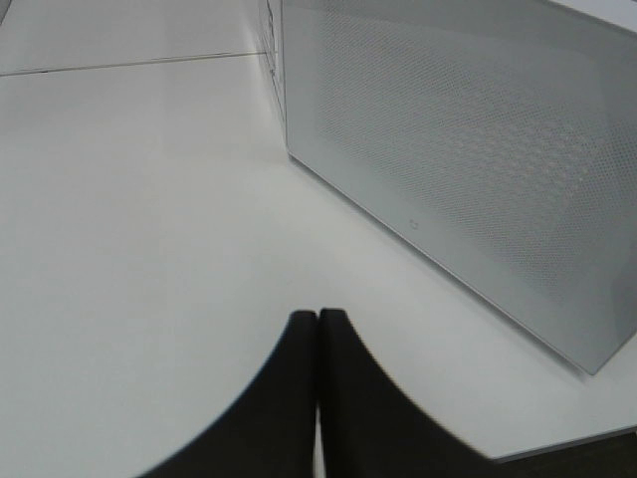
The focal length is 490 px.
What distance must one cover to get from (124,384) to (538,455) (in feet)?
0.971

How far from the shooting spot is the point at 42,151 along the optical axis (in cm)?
53.6

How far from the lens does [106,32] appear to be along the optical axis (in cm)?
70.8

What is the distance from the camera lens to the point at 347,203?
0.491 m

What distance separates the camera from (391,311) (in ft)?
1.340

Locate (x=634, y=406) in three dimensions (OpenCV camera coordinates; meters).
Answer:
(0.230, 0.137, 0.358)

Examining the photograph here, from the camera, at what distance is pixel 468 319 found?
40.4 cm

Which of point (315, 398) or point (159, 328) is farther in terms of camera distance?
point (159, 328)

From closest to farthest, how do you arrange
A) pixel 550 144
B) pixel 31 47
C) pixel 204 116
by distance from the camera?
pixel 550 144, pixel 204 116, pixel 31 47

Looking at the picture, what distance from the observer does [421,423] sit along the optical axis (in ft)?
0.236

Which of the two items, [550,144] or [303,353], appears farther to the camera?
[550,144]

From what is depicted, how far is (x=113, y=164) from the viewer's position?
1.721 ft

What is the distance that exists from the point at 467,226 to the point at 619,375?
15.9cm

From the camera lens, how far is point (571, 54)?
0.260 m

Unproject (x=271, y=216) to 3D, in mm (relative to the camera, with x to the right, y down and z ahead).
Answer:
(-44, -1, 477)

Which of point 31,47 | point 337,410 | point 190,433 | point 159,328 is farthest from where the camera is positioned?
point 31,47

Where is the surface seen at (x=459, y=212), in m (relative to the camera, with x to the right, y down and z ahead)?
(0.110, -0.004, 0.380)

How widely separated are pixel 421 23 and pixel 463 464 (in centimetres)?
30.7

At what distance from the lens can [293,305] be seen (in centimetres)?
41.1

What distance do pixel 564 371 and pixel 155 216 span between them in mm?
376

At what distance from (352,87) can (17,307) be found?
0.329 metres

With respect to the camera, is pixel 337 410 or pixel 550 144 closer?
pixel 337 410

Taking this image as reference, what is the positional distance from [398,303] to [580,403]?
148mm
